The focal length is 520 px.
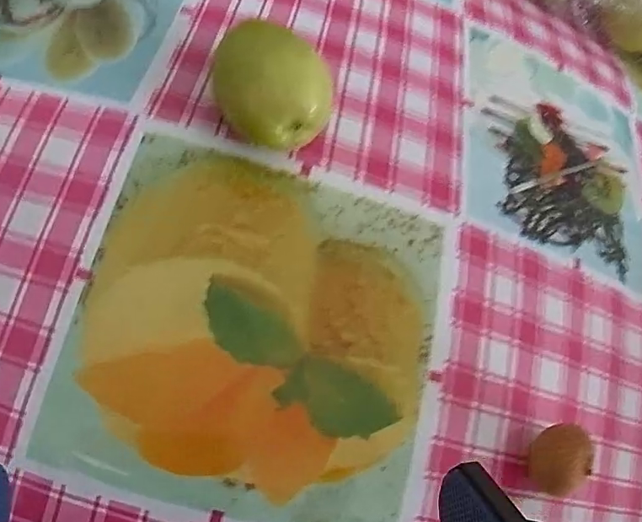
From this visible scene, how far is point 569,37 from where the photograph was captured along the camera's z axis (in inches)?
10.97

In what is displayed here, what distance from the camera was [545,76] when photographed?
25.1 cm

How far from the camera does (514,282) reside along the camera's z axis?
0.194 meters

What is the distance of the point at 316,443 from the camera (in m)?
0.150

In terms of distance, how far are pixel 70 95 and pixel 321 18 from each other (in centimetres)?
11.5

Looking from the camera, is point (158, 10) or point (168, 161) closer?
point (168, 161)

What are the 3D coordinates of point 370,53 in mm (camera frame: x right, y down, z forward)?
(25, -91, 217)

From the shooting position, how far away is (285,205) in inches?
6.94

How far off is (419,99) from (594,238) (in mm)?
102

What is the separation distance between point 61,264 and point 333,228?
0.091m

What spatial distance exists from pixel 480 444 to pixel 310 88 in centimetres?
13.0

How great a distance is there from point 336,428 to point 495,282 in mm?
85

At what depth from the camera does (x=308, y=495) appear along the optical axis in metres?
0.143

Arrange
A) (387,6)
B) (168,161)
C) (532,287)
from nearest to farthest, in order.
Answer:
(168,161) → (532,287) → (387,6)

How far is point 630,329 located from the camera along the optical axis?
8.16 inches

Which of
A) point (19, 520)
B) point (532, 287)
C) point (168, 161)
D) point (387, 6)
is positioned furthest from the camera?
point (387, 6)

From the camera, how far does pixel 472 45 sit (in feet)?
0.790

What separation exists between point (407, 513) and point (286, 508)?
0.040 m

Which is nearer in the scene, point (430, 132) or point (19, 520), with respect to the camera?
point (19, 520)

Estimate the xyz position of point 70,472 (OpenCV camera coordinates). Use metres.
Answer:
(-0.069, 0.060, 0.125)

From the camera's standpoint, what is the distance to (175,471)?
13.4 cm

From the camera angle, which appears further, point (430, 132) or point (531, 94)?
point (531, 94)

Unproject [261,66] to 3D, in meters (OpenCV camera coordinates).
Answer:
(-0.017, -0.062, 0.155)
